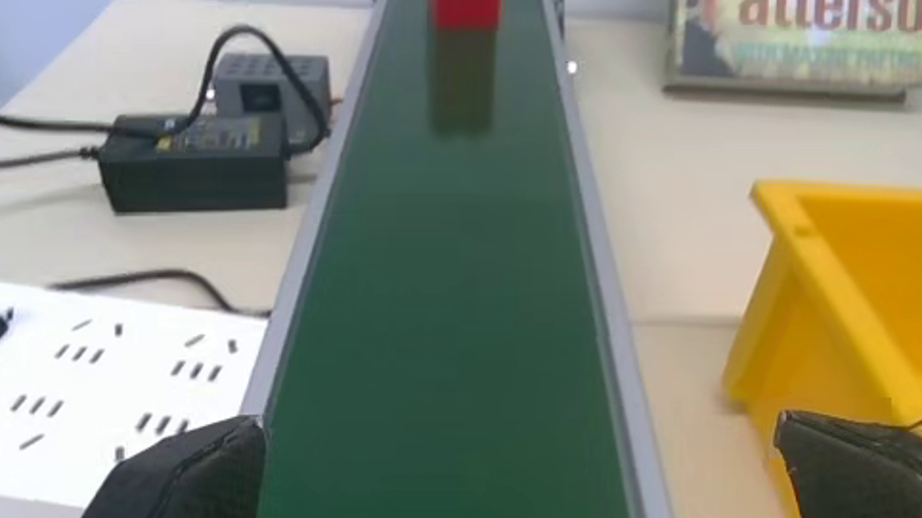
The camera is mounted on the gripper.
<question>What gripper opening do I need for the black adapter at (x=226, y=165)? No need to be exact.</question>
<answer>Maybe 4 centimetres.</answer>
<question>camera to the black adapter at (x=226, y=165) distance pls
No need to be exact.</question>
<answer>Roughly 36 centimetres from the viewpoint.</answer>
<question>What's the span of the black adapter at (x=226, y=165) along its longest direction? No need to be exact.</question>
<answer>I make the black adapter at (x=226, y=165) about 9 centimetres.</answer>
